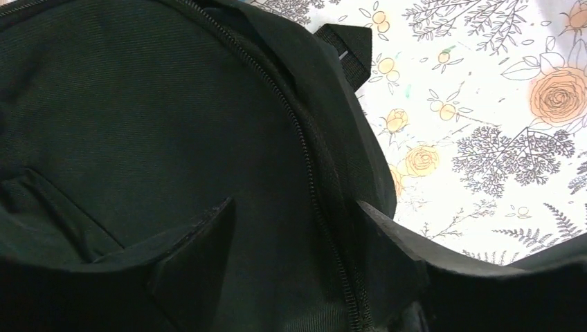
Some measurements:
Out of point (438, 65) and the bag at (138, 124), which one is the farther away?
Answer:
Point (438, 65).
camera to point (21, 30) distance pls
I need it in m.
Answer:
About 0.145 m.
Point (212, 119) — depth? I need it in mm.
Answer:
About 149 mm.
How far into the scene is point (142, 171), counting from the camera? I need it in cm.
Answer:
About 17.9 cm.
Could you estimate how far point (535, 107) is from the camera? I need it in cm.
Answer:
About 22.3 cm.
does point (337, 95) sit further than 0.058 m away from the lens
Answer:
Yes.
